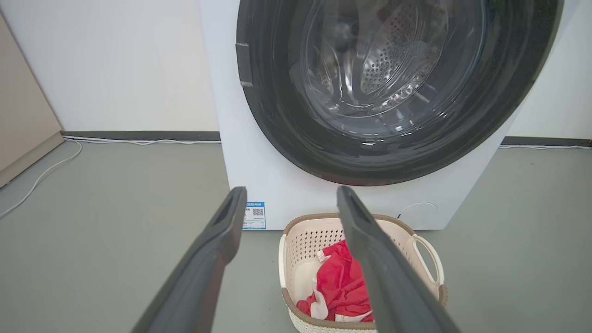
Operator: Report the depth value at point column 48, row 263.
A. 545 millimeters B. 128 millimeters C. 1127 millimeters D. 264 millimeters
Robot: A. 545 millimeters
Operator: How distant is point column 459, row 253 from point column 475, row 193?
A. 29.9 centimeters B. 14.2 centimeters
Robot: A. 29.9 centimeters
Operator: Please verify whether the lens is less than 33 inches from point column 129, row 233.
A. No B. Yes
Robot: B. Yes
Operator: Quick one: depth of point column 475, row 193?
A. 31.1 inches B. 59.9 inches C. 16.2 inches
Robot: A. 31.1 inches
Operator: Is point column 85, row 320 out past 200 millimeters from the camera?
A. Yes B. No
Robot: A. Yes
